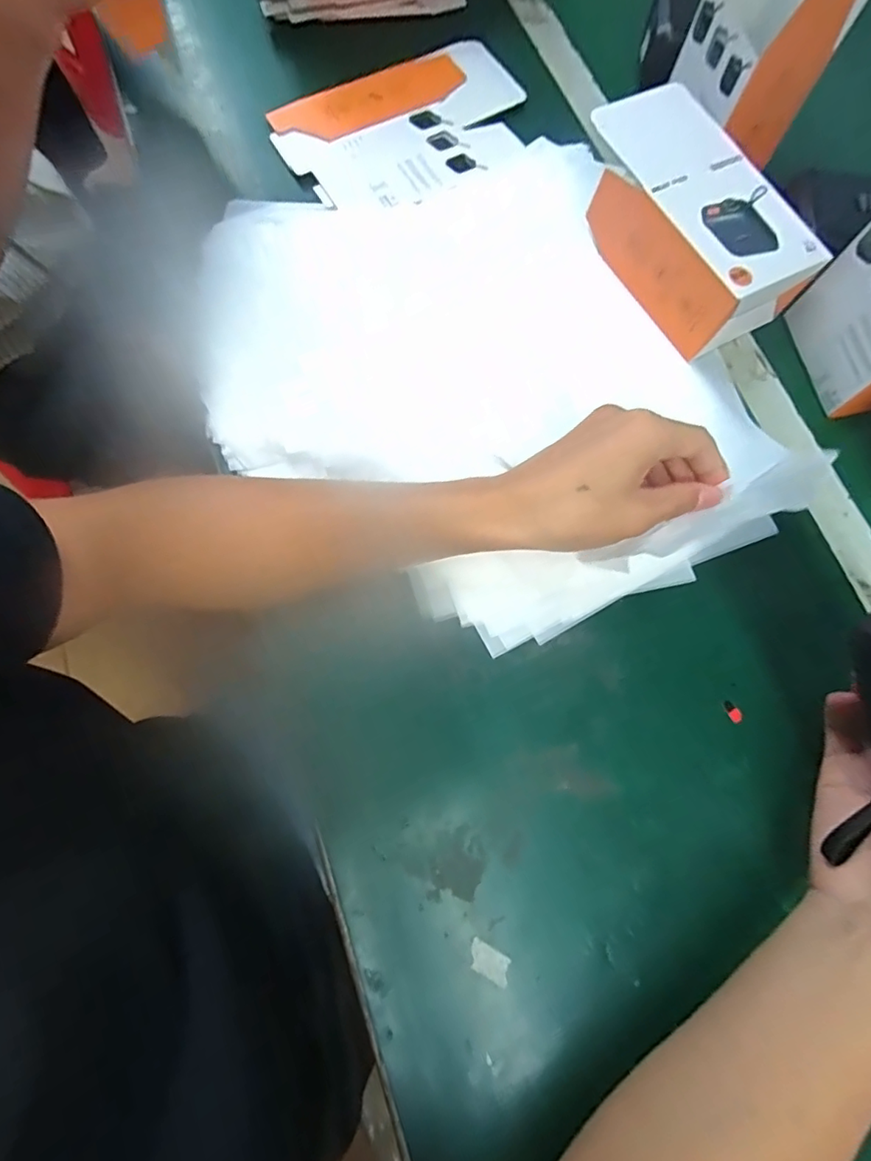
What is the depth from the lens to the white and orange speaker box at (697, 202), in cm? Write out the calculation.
Opposite edges: (592, 110), (771, 321)
Real span parallel to the image plane ≈ 21.5 cm
Apparent span = √((771 − 592)² + (321 − 110)²) = 277 px
Focal length ≈ 550 px
Depth = focal length × real span / apparent span = 550 × 21.5 / 277 = 42.7 cm
